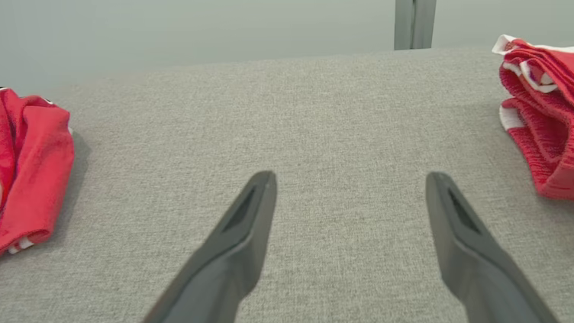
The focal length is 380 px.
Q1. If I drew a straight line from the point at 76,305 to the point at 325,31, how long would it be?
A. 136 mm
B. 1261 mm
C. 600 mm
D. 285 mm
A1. C.

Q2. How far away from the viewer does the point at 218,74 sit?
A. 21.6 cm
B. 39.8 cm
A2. B.

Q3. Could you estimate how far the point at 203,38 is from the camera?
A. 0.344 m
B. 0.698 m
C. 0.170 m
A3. B.

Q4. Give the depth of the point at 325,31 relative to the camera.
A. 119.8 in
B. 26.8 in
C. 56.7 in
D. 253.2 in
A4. B.

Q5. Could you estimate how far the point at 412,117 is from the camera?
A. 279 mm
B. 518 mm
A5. A.

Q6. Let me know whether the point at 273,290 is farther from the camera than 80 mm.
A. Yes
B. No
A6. A.

